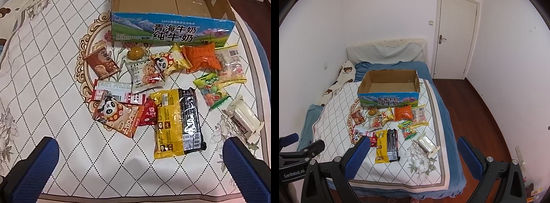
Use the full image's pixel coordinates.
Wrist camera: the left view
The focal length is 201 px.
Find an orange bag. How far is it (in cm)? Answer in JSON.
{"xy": [202, 57], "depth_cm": 50.6}
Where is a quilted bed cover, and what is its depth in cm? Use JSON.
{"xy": [33, 93], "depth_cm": 47.8}
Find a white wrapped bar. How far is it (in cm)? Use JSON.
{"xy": [242, 118], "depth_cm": 44.8}
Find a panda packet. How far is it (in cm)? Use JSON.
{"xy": [117, 116], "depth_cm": 45.6}
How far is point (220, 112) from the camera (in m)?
0.477
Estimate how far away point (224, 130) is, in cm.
44.9
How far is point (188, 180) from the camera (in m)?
0.408
